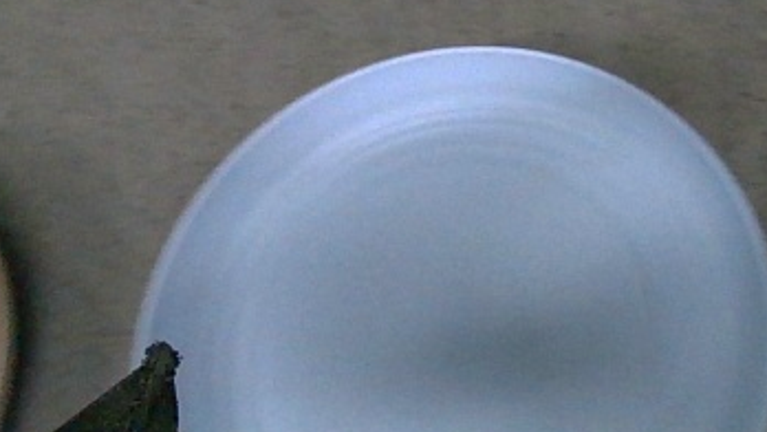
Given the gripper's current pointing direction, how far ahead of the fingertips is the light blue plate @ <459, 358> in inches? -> Close to 6.3 in.
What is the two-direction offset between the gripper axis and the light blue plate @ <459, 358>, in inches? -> Move 0.3 in left and 5.3 in down.
